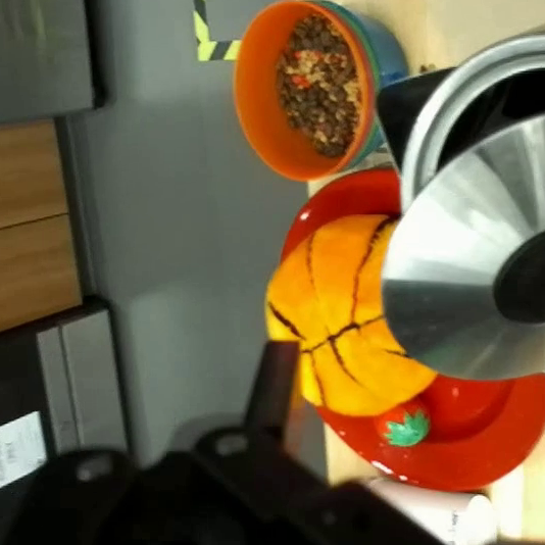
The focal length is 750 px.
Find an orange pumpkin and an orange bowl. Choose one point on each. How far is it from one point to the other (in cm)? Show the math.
Orange pumpkin: pixel (363, 376), depth ≈ 50.6 cm
Orange bowl: pixel (277, 141), depth ≈ 55.4 cm
Gap across the image ≈ 18.0 cm
Depth gap = 55.4 - 50.6 = 4.8 cm
Straight-line distance = sqrt(gap across the image^2 + depth gap^2) = sqrt(18.0^2 + 4.8^2) = 18.6 cm
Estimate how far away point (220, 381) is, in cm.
252.6
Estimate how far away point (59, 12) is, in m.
2.180
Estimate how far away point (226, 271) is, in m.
2.335
